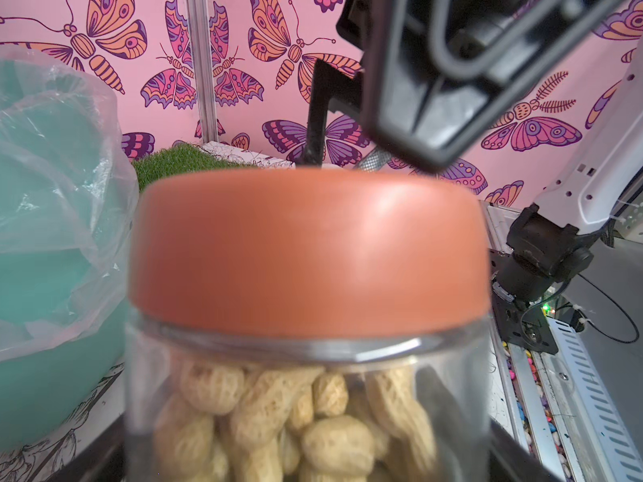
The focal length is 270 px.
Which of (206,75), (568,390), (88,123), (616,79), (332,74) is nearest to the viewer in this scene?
(332,74)

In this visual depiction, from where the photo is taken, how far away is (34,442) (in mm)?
236

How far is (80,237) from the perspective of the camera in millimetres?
173

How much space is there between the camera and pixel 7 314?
15.7 centimetres

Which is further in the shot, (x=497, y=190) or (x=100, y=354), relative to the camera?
(x=497, y=190)

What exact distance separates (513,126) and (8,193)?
781mm

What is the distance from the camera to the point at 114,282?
0.23 m

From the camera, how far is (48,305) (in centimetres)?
18.1

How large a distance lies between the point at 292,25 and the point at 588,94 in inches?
23.94

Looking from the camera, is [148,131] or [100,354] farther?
[148,131]

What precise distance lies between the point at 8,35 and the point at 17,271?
43.7 cm

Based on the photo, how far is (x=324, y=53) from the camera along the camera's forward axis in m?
0.61

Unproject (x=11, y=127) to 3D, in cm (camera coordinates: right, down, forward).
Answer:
(-17.3, -5.9, 13.8)

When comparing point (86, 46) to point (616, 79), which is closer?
point (86, 46)

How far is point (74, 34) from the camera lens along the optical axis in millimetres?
417

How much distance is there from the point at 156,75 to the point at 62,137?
0.55 metres

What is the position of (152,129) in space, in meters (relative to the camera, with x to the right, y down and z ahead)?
(-0.403, -0.248, 0.613)

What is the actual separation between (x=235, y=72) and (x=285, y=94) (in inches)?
5.65

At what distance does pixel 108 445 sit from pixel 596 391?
526mm

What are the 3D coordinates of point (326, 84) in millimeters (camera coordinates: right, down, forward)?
(2, -78, 144)

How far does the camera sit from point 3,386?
7.23 inches

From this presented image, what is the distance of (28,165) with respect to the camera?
0.14 metres

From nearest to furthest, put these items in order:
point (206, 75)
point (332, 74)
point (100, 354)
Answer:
point (332, 74) < point (100, 354) < point (206, 75)
